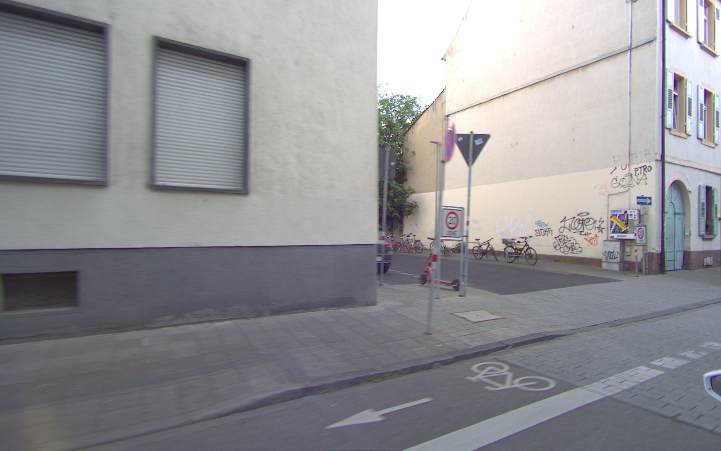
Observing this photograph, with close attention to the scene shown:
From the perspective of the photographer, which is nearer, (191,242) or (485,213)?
(191,242)

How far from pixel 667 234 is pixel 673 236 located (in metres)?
0.57

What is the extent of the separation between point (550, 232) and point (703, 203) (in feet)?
21.3

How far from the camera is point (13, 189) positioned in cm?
443

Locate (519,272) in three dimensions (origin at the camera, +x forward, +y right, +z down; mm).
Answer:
(11693, 4926, 1344)

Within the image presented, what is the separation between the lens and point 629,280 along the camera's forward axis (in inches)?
433

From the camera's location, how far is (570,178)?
15.6m

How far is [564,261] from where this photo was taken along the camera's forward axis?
1500 cm

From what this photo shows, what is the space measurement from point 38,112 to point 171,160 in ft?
5.06

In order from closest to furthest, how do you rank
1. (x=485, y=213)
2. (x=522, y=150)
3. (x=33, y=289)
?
1. (x=33, y=289)
2. (x=522, y=150)
3. (x=485, y=213)

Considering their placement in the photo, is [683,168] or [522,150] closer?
[683,168]

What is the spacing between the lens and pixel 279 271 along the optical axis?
6.10 meters

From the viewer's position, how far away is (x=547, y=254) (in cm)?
1636

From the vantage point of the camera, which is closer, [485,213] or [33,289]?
[33,289]

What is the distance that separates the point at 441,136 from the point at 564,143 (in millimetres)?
13302

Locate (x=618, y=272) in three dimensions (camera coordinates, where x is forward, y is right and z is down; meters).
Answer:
(12.63, 8.72, 1.44)

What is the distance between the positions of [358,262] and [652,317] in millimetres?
5563

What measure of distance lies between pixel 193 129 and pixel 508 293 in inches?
287

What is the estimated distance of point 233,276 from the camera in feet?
18.8

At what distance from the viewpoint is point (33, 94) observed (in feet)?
15.2

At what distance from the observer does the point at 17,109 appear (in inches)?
179

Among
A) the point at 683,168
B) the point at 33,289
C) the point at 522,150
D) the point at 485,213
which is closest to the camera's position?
the point at 33,289

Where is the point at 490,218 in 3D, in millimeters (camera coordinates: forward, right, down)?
(19095, 6592, -496)
